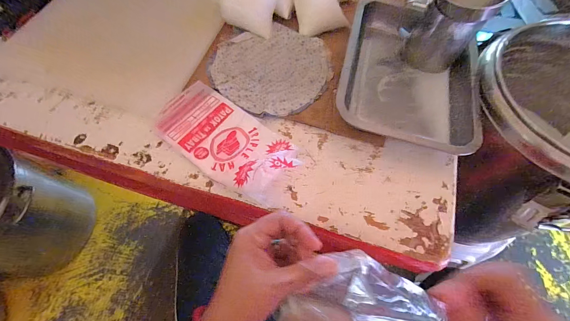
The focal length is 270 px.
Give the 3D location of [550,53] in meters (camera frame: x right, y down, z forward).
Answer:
(0.436, -0.176, 0.436)

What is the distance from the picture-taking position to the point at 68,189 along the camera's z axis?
1.010 metres

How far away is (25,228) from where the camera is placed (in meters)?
0.912

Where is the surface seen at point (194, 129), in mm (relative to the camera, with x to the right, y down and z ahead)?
(-123, -42, 361)

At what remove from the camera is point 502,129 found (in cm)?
34.1

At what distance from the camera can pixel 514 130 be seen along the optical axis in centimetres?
33.3

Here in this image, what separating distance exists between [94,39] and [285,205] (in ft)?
1.832

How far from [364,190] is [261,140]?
14.7cm

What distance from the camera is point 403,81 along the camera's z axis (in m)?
0.408

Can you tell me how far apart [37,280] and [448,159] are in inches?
53.51

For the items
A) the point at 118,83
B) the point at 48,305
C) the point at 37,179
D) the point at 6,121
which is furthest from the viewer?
the point at 48,305

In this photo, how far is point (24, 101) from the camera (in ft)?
1.315

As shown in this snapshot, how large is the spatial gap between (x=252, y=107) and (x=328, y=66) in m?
0.140

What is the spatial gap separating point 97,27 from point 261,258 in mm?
615

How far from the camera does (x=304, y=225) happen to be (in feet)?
0.826

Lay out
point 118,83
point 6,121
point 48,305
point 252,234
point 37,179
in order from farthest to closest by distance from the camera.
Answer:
point 48,305 → point 37,179 → point 118,83 → point 6,121 → point 252,234

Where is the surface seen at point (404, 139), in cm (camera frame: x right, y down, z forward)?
(16.4, -2.9, 36.4)

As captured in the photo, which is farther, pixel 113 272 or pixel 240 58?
pixel 113 272

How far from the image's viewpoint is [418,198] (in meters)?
0.332

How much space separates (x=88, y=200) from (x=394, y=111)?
120.5 centimetres

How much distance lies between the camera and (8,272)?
0.904 m

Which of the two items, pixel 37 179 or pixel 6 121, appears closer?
pixel 6 121
